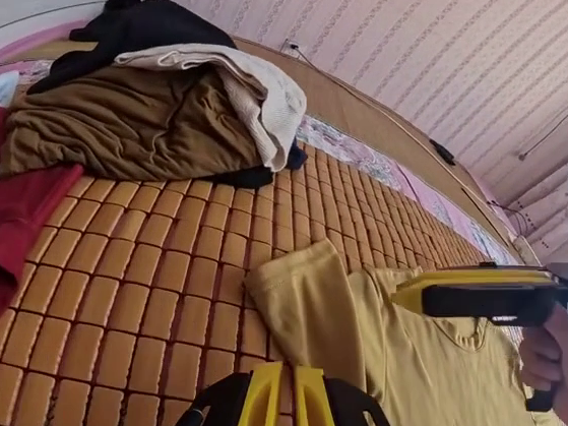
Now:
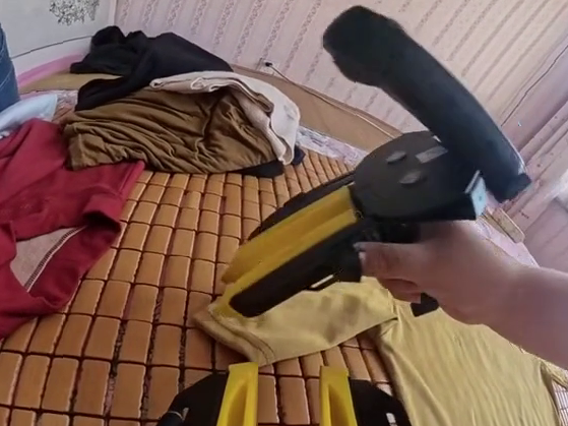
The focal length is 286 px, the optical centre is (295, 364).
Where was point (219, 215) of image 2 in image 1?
[162, 251]
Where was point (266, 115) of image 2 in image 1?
[257, 103]
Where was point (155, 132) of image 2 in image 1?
[106, 123]
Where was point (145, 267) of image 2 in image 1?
[43, 345]
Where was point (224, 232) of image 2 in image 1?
[159, 282]
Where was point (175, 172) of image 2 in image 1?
[120, 179]
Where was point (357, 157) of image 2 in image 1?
[375, 162]
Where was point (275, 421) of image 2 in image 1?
out of view
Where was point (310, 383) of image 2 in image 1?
out of view
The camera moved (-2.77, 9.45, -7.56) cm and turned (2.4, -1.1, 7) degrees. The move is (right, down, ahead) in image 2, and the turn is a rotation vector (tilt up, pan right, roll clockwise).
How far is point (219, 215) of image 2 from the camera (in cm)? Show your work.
In image 1: (162, 251)
Lens distortion: too large to triangulate
Depth: about 28.1 cm
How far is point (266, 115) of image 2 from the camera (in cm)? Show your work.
In image 1: (257, 103)
Lens distortion: too large to triangulate
Depth: about 31.3 cm
